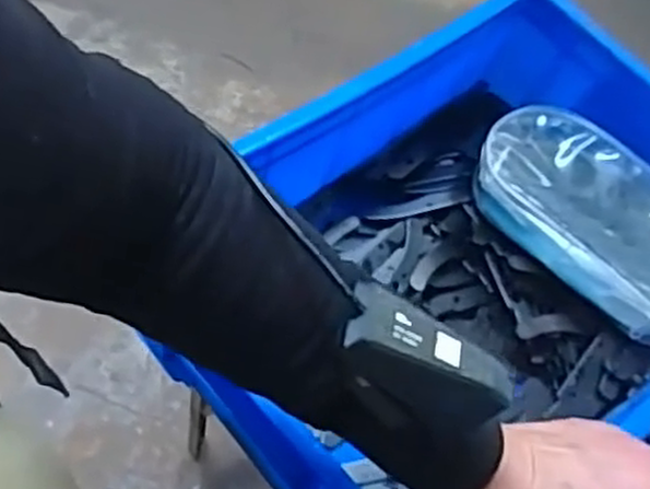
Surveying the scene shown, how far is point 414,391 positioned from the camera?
1.063 ft

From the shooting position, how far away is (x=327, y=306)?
1.026ft

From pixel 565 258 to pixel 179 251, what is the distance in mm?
405

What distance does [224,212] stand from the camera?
11.96 inches

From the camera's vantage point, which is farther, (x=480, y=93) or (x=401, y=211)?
(x=480, y=93)

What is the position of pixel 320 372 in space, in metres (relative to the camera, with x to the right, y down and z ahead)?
(-0.003, 0.051, 0.334)

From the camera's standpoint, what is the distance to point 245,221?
30.7cm

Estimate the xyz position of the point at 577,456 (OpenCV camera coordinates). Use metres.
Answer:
(0.111, 0.095, 0.394)

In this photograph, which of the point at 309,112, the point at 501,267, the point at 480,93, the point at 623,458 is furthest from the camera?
the point at 480,93

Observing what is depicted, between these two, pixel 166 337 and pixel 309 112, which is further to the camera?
pixel 309 112

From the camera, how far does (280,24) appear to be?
155.6 cm

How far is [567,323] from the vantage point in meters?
0.642

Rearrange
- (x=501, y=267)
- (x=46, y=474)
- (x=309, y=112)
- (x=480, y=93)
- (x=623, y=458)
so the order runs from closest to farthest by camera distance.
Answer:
(x=46, y=474) < (x=623, y=458) < (x=309, y=112) < (x=501, y=267) < (x=480, y=93)

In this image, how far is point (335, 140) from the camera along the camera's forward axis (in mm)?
607

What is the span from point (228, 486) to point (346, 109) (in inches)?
30.23

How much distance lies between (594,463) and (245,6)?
1323 millimetres

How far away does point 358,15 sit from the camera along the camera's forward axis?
1596 mm

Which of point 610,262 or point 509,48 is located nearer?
point 610,262

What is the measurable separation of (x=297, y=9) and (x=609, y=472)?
1335 mm

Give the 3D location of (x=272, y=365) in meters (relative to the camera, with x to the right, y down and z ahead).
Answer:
(-0.022, 0.050, 0.338)

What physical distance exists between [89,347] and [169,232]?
103.8 centimetres

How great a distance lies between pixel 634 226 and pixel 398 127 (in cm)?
18.6

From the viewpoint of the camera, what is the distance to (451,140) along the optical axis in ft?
2.348
